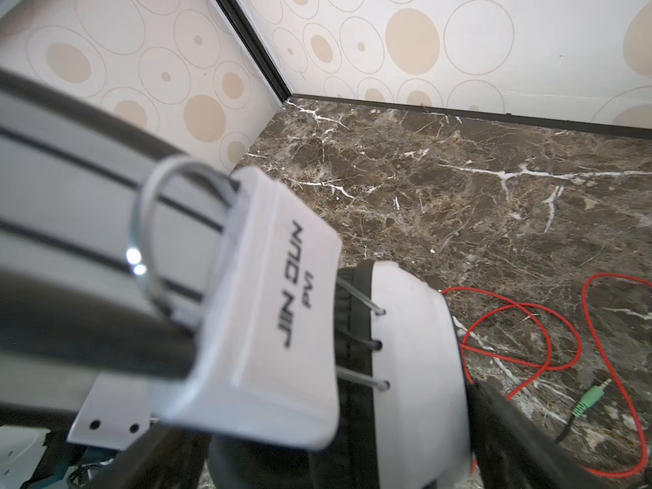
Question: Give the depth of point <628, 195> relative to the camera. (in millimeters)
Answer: Maybe 306 millimeters.

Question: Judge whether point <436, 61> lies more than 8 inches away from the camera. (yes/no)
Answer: Yes.

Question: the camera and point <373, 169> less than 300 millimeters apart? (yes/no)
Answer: No.

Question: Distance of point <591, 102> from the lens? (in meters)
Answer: It's 0.367 meters away.

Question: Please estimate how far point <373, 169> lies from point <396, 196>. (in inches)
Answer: Around 3.2 inches.

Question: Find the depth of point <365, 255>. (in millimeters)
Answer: Roughly 437 millimeters from the viewpoint.

